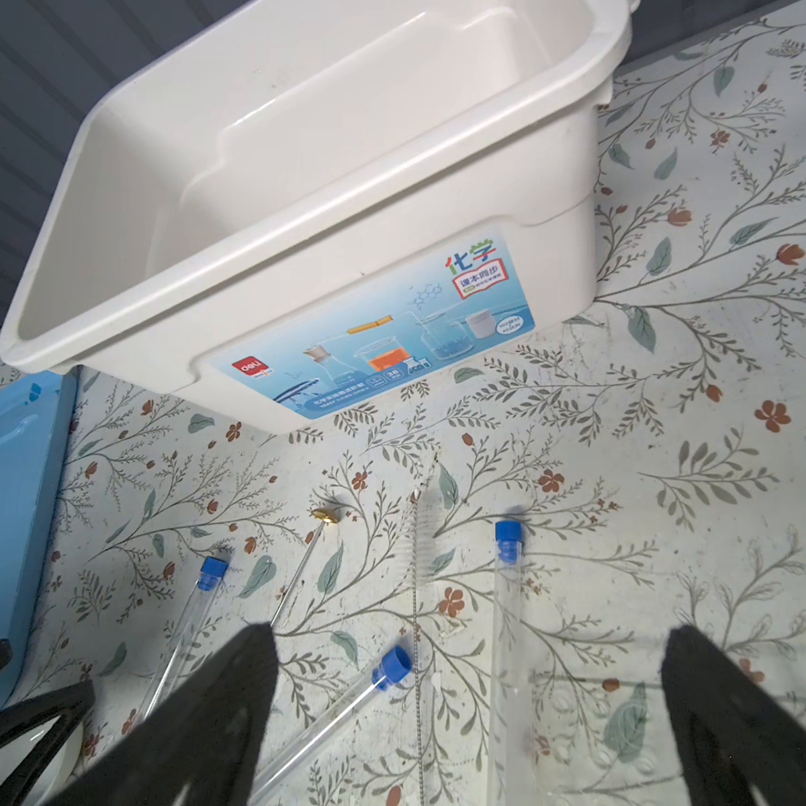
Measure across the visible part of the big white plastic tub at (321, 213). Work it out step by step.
Physical size: about 31.9 cm
Opposite edges: (47, 216), (592, 216)
Size in the image = 592 - 47 = 545 px
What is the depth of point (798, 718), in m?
0.20
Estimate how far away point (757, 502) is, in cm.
23.7
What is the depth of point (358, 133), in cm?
36.6
